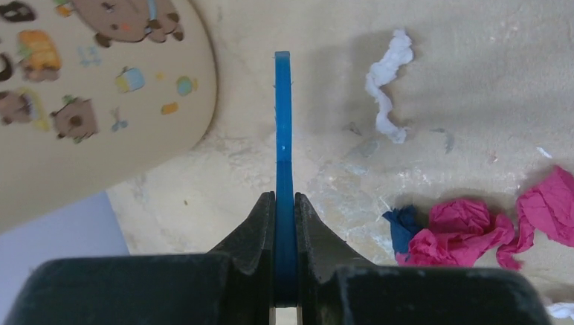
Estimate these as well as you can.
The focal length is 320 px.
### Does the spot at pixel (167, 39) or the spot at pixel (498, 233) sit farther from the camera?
The spot at pixel (167, 39).

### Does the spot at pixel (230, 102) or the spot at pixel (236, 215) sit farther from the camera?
The spot at pixel (236, 215).

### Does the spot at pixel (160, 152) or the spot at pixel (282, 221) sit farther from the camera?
The spot at pixel (160, 152).

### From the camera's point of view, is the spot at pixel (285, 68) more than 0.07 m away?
Yes.

